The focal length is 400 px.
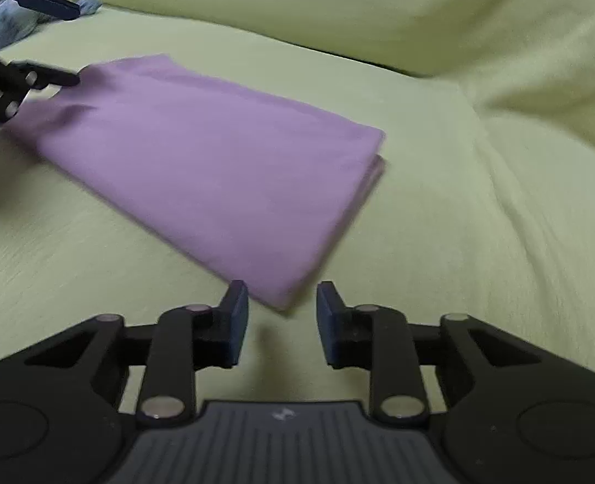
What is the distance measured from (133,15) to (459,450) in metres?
0.670

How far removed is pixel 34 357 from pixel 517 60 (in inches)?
22.35

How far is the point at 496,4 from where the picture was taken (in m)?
0.410

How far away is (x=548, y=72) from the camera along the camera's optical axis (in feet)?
1.359

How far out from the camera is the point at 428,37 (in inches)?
18.58

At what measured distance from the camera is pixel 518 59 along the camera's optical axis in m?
0.440

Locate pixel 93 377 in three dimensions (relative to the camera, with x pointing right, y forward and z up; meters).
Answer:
(-0.036, 0.065, -0.026)

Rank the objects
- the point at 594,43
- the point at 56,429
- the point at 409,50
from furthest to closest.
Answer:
the point at 409,50 → the point at 594,43 → the point at 56,429

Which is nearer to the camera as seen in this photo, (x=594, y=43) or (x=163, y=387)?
(x=163, y=387)

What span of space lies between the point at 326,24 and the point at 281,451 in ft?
1.790

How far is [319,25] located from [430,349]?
514 mm

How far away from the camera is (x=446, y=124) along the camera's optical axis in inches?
16.11

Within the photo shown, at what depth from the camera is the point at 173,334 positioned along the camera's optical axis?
0.084 meters

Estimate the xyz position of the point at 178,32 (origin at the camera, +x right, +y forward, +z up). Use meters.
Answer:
(-0.165, 0.496, 0.286)

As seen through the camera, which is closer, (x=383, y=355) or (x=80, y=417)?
(x=80, y=417)

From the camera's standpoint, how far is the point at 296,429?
0.190 feet

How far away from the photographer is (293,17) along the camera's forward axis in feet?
1.634

